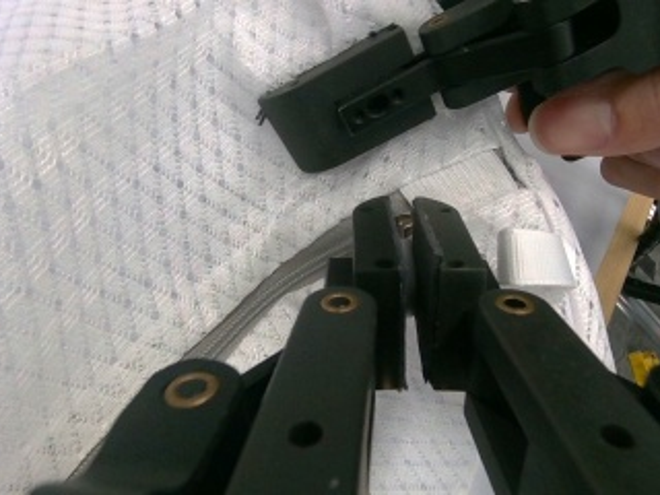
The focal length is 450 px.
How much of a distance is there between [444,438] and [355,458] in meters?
0.104

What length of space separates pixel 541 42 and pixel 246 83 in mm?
78

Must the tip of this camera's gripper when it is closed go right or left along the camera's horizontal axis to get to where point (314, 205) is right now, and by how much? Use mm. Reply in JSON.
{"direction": "left", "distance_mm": 25}

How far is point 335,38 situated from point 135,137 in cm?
6.1

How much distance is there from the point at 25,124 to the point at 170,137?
0.033m

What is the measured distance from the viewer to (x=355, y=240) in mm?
93

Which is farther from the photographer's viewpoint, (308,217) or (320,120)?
(308,217)

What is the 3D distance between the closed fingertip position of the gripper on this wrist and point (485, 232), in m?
0.032

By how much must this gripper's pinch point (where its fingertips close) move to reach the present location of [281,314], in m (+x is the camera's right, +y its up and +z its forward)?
(-0.034, -0.018, 0.023)

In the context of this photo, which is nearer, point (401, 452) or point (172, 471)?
point (172, 471)

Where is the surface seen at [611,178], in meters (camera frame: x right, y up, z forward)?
(0.096, 0.024, 0.143)

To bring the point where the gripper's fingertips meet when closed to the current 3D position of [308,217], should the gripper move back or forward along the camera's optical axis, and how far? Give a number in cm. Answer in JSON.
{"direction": "forward", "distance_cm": 3.1}

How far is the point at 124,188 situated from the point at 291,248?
0.049 meters

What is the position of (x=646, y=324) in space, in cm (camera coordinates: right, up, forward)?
(92.2, -22.6, 121.7)

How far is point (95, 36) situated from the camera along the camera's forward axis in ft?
0.424

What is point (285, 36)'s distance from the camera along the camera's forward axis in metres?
0.122

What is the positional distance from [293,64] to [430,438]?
11.8 centimetres

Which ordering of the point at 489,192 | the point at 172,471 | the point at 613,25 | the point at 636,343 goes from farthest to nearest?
the point at 636,343
the point at 489,192
the point at 613,25
the point at 172,471

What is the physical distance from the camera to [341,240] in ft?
0.467

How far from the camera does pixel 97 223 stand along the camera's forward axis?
0.123m

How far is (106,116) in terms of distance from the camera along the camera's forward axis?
126 millimetres

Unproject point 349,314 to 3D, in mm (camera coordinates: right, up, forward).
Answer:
(3, -11, 73)

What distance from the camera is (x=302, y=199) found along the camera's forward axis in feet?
0.458

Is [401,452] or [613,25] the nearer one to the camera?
[613,25]

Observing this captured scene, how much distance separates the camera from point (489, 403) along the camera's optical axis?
74 millimetres

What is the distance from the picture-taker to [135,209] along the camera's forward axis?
0.127 metres

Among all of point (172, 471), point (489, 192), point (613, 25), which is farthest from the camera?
point (489, 192)
